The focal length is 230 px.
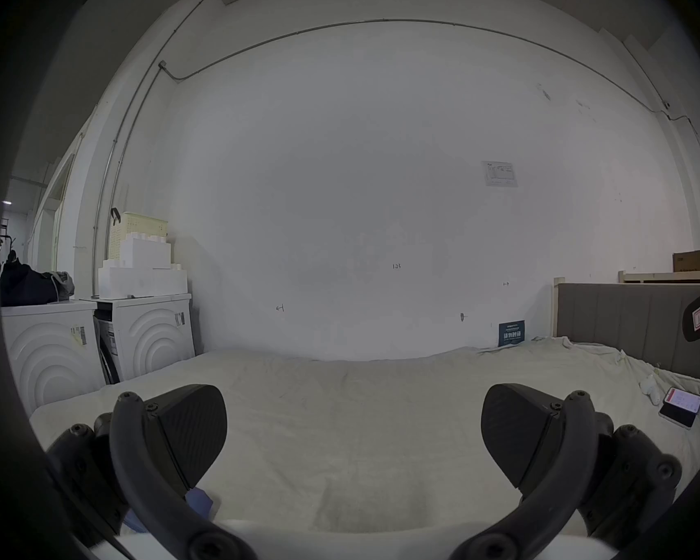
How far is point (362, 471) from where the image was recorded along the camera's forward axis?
37.3 cm

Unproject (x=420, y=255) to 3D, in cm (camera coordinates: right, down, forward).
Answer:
(36.4, -12.5, 115.5)

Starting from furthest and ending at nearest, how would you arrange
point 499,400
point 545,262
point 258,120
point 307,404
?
point 258,120, point 545,262, point 307,404, point 499,400

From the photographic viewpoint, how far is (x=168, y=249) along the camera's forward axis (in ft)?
3.674

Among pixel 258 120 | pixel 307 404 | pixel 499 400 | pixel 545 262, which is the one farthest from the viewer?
pixel 258 120

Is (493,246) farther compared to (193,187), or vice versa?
(193,187)

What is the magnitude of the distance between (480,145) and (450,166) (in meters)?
0.273

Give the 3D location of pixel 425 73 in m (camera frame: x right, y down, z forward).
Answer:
(0.518, -1.426, 1.117)

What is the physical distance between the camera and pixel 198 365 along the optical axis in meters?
0.930

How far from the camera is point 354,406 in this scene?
2.134 feet

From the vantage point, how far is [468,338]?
1115 millimetres

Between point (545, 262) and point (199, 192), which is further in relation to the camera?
point (199, 192)

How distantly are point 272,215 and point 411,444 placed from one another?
1263 millimetres

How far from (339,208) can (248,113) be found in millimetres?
1061

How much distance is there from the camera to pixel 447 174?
1126 mm

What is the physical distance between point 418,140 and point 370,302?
0.960 metres

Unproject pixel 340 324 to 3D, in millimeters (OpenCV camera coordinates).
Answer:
(-52, 233, 1210)

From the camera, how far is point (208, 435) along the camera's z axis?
0.066 metres

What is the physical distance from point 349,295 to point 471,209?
0.812m

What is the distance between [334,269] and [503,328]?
987 mm

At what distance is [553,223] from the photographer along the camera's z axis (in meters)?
1.031

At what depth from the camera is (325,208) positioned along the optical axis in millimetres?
1219
